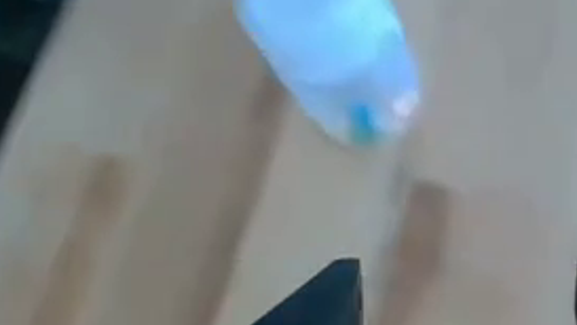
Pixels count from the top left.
Quick one: depth of the surface at 178,134, in millimetres? -> It's roughly 226 mm from the lens.
Compute the depth of the surface at 1,182 in camera coordinates. I need it in millimetres. -> That's 243 mm.
Depth of the surface at 438,300 from the viewer, in millimetres? -> I'd estimate 180 mm.
If I'm looking through this camera, how far away is the surface at 13,167, in millimetres? -> The depth is 243 mm.
